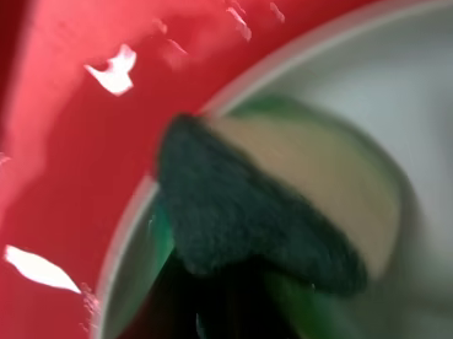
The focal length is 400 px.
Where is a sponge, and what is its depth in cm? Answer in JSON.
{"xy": [280, 184], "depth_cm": 8.6}
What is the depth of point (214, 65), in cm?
10.1
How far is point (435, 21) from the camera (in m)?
0.087
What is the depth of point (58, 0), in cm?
10.8
